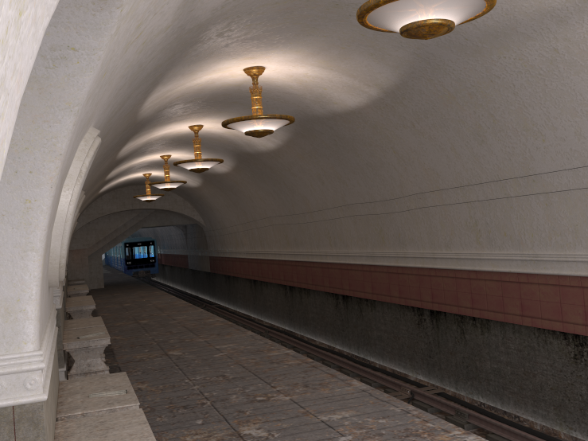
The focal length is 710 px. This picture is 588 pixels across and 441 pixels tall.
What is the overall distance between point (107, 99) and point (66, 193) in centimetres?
87

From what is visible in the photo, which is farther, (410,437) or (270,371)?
(270,371)

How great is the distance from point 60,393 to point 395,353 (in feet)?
25.8

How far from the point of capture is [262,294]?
72.2 ft

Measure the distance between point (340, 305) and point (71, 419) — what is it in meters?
10.7

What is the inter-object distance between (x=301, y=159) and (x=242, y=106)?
2510mm

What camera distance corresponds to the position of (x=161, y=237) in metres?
43.7

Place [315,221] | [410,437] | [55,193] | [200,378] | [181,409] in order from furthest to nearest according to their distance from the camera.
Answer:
1. [315,221]
2. [200,378]
3. [181,409]
4. [410,437]
5. [55,193]

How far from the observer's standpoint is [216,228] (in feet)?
89.1

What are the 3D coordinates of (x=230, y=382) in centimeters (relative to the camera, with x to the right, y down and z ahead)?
(-76, 193, 851)

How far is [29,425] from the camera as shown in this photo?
146 inches

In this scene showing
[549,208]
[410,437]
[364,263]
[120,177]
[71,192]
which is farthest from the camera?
[120,177]

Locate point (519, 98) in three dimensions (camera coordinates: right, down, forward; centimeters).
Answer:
(249, -135, 765)

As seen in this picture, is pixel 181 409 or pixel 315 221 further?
pixel 315 221

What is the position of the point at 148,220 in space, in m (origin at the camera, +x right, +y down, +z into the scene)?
(-6.23, 0.01, 30.56)

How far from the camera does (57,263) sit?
4.95 metres

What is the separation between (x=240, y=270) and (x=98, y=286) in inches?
335

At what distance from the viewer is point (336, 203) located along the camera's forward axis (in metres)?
14.5

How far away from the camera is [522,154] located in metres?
8.26

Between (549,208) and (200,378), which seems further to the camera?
(200,378)

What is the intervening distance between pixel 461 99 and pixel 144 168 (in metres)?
14.6

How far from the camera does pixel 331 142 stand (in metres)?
12.6

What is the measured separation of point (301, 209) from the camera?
1679 centimetres
